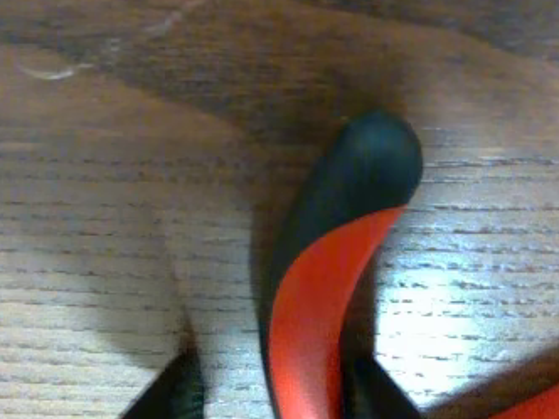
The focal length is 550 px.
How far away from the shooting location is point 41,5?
68mm

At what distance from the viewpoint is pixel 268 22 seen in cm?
6.8

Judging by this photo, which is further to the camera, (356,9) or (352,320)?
(352,320)

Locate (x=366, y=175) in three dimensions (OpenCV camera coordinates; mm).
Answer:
(11, -4, 71)

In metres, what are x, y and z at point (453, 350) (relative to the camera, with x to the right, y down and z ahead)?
(0.030, 0.024, 0.094)

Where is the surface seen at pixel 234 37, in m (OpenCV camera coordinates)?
(-0.006, -0.022, 0.069)

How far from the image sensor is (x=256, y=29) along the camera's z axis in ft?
0.224

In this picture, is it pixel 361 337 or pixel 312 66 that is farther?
pixel 361 337

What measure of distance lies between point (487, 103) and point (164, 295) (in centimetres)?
5.7

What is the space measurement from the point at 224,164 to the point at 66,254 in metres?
0.031

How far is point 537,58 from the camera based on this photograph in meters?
0.070

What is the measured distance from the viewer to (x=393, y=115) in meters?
0.072

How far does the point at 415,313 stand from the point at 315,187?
0.031 m

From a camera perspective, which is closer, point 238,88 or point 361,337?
point 238,88

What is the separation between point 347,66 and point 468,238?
0.033 m

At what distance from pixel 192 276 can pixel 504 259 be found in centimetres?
4.9

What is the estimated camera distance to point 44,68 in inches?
2.82

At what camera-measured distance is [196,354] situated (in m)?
0.095

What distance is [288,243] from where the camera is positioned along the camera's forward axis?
0.078 meters

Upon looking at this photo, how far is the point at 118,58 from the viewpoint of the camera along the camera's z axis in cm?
7.1

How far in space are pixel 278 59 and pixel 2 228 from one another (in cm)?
5.0
